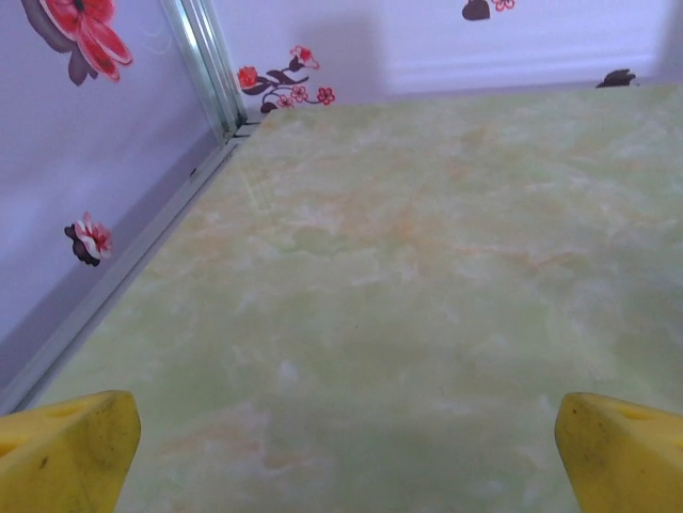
1. If you measured from the camera, would the spot at <348, 258> or the spot at <660, 353> be closer?
spot at <660, 353>
2. For my depth test, please say which of the spot at <270, 271> and the spot at <362, 55> is the farther object.
spot at <362, 55>
3. For this image, determine the depth of the spot at <154, 136>. In millimeters, please. Just the number.
413
4. which of the spot at <461, 495> and the spot at <412, 121> does the camera see from farther away
spot at <412, 121>
